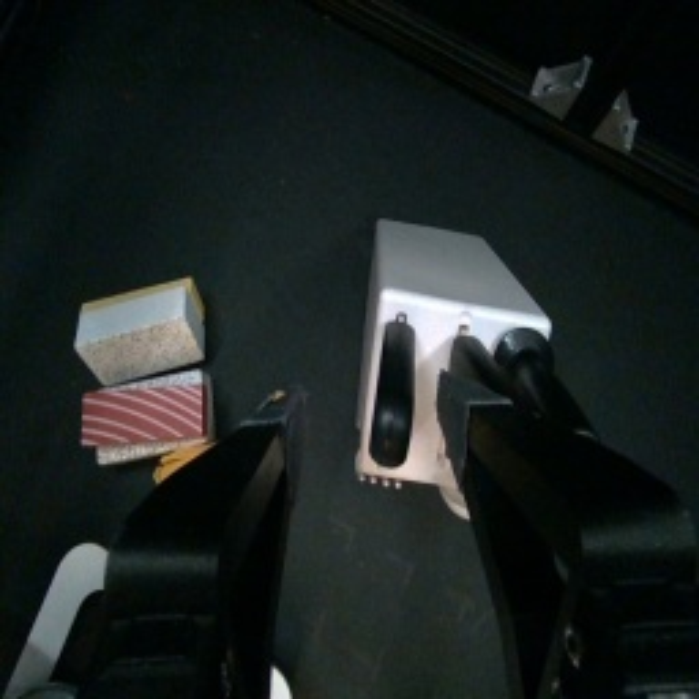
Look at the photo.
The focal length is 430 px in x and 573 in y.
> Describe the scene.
Two black gripper jaws reach over a dark surface. A white boxy object with black parts on its front sits near the right jaw, and a few small blocks, one with a red striped face, lie to the left. Two small brackets are visible along a dark rail at the top right.
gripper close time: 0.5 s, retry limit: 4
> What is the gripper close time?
0.5 s
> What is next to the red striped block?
A pale block with a speckled side is next to the red striped block.
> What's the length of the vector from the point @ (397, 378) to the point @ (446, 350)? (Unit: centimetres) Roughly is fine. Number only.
5
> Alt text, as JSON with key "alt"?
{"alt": "Black gripper jaws over a dark surface with a white boxy object and small blocks"}
